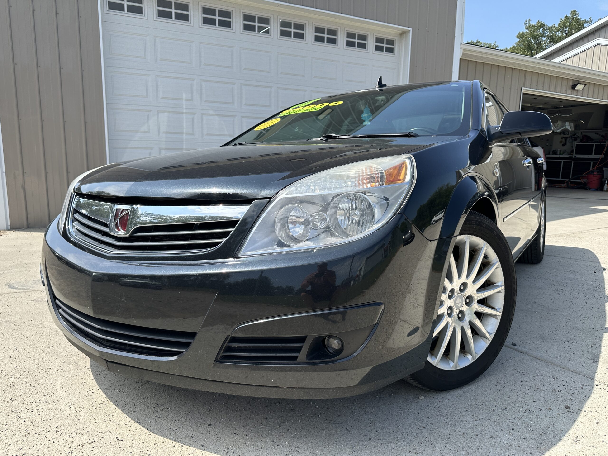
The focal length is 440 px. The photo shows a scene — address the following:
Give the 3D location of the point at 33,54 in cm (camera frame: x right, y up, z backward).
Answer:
(-311, 200, -501)

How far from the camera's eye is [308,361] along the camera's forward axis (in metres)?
1.33

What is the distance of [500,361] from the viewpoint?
6.74 feet

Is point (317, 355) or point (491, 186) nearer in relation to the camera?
point (317, 355)

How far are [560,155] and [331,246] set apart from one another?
18434mm

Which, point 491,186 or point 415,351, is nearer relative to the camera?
point 415,351

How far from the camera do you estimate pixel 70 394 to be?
5.92ft

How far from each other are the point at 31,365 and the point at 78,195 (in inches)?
34.1

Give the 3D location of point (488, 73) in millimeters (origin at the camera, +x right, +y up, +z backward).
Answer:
(3859, 3228, -9109)

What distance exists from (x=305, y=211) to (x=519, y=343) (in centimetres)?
158

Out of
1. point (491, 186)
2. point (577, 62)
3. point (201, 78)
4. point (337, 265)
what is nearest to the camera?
point (337, 265)

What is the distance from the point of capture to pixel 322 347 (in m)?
1.35

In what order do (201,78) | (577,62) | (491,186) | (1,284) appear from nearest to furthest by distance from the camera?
(491,186) < (1,284) < (201,78) < (577,62)

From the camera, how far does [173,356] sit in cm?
138

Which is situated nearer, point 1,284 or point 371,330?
point 371,330

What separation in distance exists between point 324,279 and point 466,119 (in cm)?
133

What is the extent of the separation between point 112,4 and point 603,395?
6.13 m

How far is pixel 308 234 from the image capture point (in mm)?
1331

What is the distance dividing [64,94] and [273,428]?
16.7ft

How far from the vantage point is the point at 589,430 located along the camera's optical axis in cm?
154

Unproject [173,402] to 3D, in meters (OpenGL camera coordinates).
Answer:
(-0.52, -0.70, -1.74)

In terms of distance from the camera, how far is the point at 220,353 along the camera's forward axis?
1.33 m

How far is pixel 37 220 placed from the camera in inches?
210
